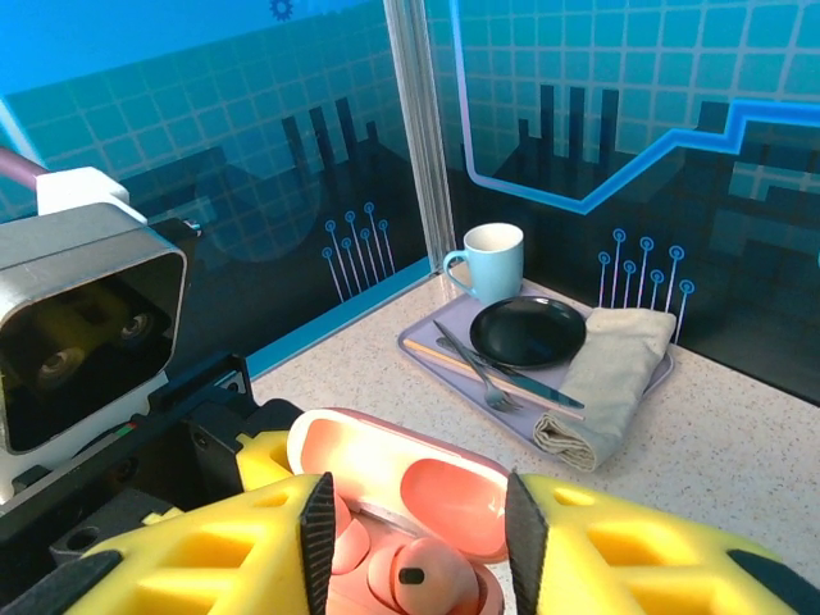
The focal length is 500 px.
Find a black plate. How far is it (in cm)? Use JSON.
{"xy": [522, 332], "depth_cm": 66.9}
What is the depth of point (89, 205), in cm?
10.8
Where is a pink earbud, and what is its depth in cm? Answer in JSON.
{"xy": [426, 577], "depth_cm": 9.4}
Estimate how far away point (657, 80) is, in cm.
50.4
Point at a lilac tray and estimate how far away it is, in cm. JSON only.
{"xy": [456, 314], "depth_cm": 73.8}
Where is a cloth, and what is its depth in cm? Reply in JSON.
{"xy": [613, 365], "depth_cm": 58.0}
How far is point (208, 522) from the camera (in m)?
0.070
